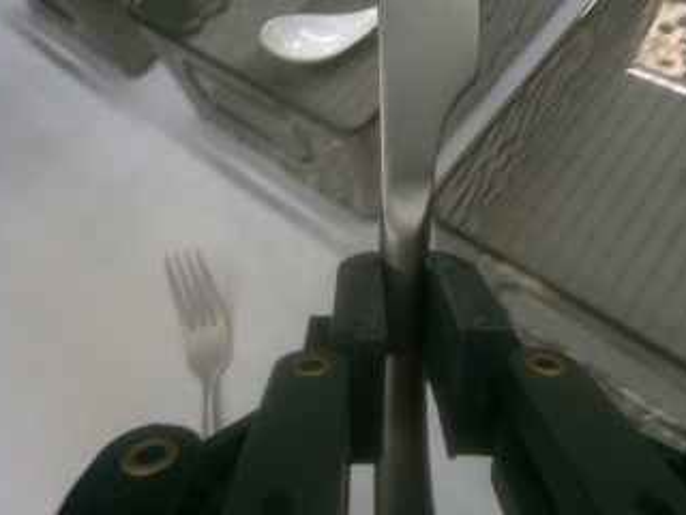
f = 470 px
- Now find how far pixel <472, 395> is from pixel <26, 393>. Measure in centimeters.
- Roughly 25.7 centimeters
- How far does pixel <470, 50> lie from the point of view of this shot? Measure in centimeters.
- Roughly 8.4 centimeters
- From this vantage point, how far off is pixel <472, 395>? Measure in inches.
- Roughly 2.8 inches
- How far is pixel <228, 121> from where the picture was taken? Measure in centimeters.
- Roughly 26.8 centimeters
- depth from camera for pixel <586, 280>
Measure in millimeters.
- Roughly 215 millimeters
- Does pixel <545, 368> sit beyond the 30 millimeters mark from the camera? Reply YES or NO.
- YES
